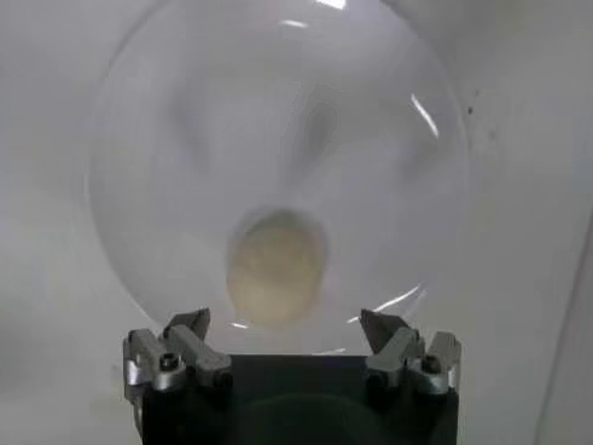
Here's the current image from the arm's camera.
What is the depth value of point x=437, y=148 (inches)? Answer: 13.9
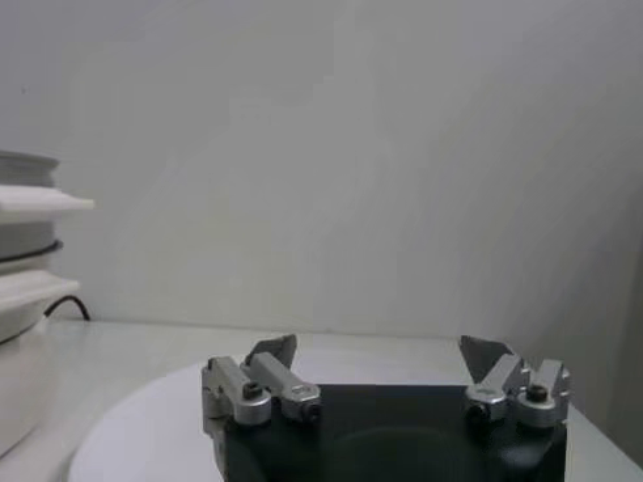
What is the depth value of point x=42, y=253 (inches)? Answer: 13.5
